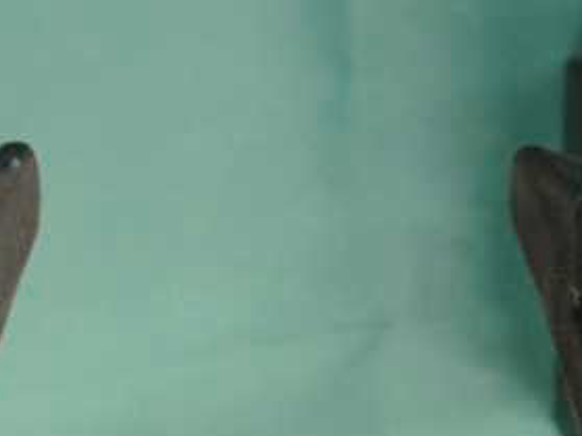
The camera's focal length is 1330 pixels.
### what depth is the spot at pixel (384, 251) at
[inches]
17.2

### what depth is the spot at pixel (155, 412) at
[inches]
17.7

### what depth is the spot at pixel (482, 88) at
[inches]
16.3

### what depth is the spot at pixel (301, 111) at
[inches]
16.0

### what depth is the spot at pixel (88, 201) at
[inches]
16.0

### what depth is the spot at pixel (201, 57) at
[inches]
15.4

